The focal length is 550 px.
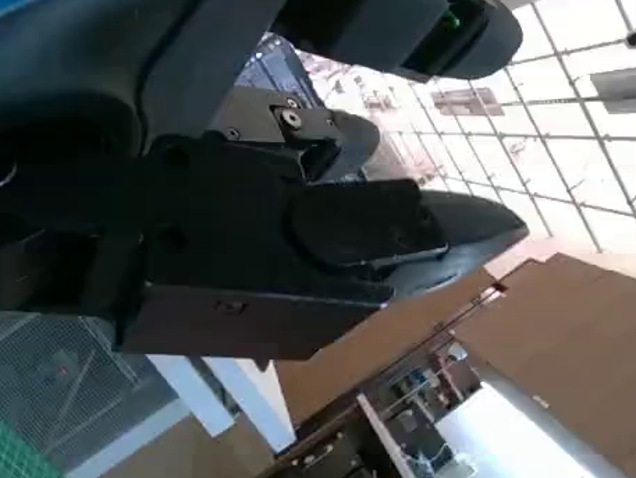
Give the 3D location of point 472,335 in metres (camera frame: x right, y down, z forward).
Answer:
(0.863, 0.534, 3.112)

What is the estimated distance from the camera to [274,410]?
44.17 inches

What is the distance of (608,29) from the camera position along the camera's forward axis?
264.5 cm

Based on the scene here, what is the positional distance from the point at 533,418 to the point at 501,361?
31.3 centimetres

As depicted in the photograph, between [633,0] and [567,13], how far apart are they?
0.418 metres

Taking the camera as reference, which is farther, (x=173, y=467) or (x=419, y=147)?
(x=419, y=147)

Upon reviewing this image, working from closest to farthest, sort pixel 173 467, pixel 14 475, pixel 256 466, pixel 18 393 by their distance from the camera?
pixel 14 475
pixel 18 393
pixel 173 467
pixel 256 466

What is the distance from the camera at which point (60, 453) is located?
133.4 cm

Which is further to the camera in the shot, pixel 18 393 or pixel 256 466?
pixel 256 466

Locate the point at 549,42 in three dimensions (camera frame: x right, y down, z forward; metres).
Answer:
(1.276, -1.085, 2.993)

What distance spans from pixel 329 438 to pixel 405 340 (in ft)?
2.613

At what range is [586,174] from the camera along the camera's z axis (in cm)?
338.3

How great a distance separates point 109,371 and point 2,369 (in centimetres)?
24.7

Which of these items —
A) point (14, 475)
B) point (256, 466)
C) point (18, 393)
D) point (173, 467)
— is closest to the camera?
point (14, 475)

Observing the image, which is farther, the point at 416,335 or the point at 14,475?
the point at 416,335

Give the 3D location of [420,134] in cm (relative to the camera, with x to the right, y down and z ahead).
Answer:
(81.0, -82.5, 430.0)

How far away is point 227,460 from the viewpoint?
119.92 inches

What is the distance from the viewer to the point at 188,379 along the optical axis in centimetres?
106.9

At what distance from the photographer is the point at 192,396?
3.535 ft

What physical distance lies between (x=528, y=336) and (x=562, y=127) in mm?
1358

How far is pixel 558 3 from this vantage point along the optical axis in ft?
9.306

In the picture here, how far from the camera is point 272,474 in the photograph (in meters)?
3.094

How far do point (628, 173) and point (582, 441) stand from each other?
163.6 centimetres
